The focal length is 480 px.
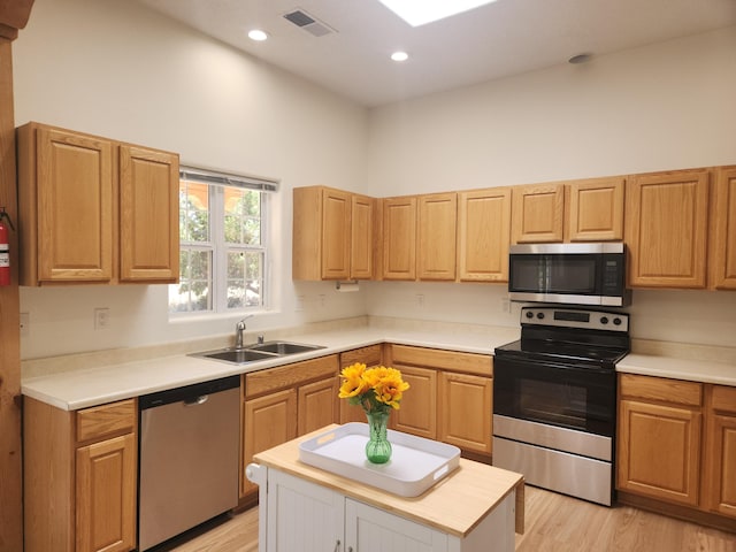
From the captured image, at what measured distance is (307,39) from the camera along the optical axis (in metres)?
3.40

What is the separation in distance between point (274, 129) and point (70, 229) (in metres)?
1.94

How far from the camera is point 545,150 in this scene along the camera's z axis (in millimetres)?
3900

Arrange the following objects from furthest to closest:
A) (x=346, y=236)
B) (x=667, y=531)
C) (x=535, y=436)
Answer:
(x=346, y=236)
(x=535, y=436)
(x=667, y=531)

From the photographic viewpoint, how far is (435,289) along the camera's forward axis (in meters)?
4.50

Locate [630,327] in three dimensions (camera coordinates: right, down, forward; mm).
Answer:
(1907, 371, 3518)

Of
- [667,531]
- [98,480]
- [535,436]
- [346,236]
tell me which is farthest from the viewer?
[346,236]

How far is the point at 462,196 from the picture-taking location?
3.95 metres

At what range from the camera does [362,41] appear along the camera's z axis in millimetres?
3430

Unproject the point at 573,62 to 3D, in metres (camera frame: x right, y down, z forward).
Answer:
(1.58, -1.64, 3.73)

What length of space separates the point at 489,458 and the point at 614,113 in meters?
2.75

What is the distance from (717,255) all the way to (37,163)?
373cm

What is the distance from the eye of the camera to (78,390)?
2.26 meters

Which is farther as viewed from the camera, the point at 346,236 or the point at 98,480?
the point at 346,236

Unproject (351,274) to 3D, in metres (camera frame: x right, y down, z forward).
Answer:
(-0.15, -0.02, 4.23)

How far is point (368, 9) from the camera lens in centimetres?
299

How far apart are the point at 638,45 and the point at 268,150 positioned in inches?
111

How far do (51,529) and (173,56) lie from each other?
274 centimetres

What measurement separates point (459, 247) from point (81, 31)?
9.50ft

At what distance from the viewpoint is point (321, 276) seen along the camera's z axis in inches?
155

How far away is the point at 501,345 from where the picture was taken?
3.70m

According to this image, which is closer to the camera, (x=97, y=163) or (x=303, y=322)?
(x=97, y=163)

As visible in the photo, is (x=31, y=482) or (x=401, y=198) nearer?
(x=31, y=482)
